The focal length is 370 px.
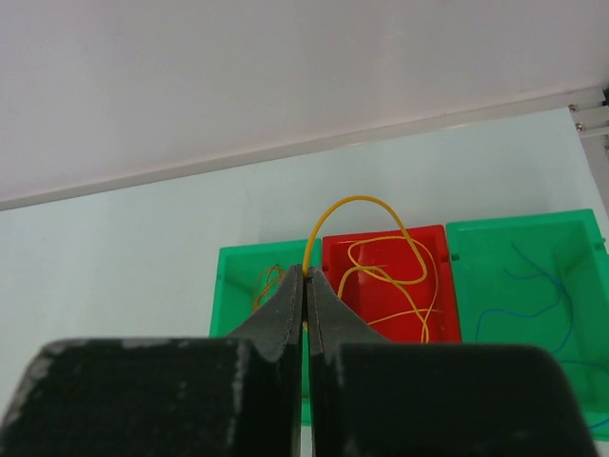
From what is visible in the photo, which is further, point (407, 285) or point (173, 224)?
point (173, 224)

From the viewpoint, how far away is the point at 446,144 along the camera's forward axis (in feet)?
1.56

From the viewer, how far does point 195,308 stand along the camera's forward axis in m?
0.49

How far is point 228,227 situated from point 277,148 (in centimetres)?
14.1

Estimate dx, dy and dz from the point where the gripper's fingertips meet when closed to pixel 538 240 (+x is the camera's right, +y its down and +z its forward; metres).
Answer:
(0.212, -0.008, 0.190)

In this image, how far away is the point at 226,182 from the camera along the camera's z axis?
570 mm

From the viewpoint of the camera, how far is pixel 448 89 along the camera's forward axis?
1.509 ft

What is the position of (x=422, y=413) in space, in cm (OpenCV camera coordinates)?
(0.9, 1.5, 3.0)

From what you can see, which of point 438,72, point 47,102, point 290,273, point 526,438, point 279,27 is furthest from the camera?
point 47,102

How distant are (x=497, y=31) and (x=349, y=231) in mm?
270

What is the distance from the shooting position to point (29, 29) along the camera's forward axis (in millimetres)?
400

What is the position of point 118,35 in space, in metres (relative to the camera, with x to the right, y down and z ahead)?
(-0.208, -0.214, 0.403)

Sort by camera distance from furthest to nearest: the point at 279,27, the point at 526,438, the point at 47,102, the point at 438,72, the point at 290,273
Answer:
the point at 47,102 > the point at 438,72 > the point at 279,27 > the point at 290,273 > the point at 526,438

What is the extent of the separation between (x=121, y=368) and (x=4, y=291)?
790 millimetres

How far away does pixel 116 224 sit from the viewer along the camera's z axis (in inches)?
24.09

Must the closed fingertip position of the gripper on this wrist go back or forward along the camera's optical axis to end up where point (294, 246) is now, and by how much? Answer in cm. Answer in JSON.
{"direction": "forward", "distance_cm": 24.5}

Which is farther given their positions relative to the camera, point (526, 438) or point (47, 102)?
point (47, 102)

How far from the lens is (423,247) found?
1.192 feet

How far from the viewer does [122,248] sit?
1.917ft

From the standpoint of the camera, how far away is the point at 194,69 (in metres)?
0.44

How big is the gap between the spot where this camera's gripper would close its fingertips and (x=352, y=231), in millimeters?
323

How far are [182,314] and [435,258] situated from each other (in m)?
0.33

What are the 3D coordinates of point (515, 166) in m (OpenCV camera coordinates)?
(0.242, -0.076, 0.434)

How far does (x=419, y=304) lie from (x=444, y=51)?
280 millimetres

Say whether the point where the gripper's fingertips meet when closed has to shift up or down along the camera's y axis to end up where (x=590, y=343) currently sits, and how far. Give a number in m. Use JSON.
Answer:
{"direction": "down", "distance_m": 0.080}

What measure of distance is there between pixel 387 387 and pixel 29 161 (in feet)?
2.53

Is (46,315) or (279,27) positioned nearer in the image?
(279,27)
